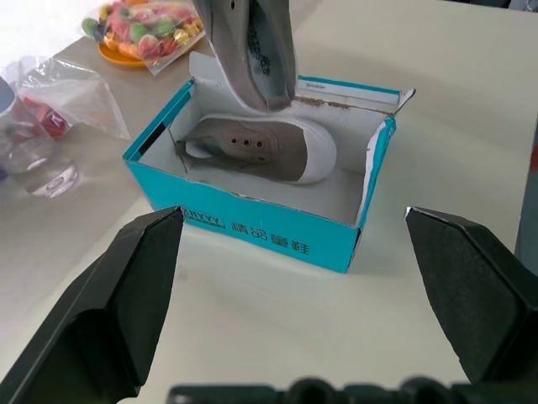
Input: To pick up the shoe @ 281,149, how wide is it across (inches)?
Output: 2.3 inches
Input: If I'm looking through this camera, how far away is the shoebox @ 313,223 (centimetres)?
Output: 24.8 centimetres
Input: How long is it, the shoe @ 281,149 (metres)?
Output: 0.147 metres
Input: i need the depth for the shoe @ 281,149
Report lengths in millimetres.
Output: 303 millimetres
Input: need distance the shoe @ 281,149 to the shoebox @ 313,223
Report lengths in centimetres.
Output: 8.7 centimetres
